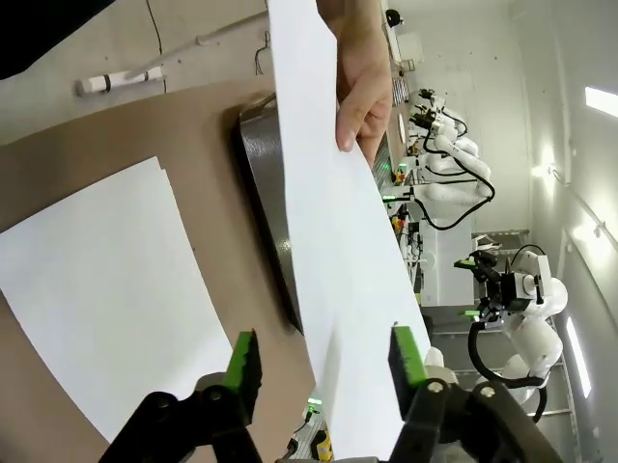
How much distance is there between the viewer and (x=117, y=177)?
0.291 m

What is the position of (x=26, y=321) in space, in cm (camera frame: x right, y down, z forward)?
(-21.7, 5.8, 19.7)

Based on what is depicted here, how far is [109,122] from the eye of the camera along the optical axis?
0.281 meters

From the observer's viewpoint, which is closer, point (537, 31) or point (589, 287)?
point (589, 287)

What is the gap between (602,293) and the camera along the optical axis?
7.572ft

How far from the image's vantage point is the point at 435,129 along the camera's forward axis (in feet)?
6.395

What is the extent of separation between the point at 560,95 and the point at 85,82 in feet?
13.105

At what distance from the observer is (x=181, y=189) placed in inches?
14.78

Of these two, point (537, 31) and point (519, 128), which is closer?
point (537, 31)

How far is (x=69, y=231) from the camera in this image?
242 mm

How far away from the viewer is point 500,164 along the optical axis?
4444 mm

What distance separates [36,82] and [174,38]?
812mm

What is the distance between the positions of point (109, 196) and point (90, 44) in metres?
1.226

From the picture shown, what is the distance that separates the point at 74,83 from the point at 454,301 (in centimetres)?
239.1

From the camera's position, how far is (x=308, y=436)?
0.965 m

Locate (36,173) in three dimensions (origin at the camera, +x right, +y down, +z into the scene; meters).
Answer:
(-0.220, -0.058, 0.212)

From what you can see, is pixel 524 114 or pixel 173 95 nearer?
pixel 173 95
